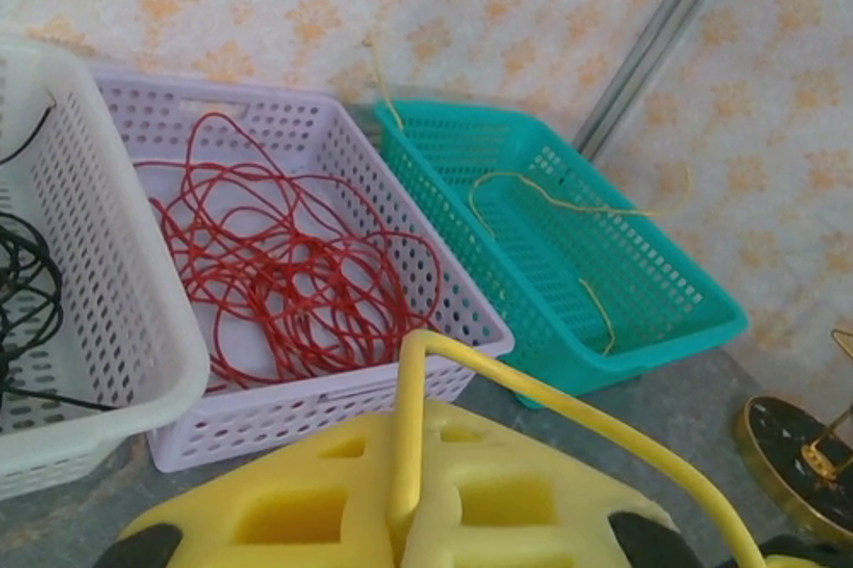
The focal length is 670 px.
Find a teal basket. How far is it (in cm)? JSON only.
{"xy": [669, 309], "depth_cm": 67.6}
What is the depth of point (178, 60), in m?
0.589
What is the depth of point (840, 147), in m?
0.739
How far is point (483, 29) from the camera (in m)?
0.752
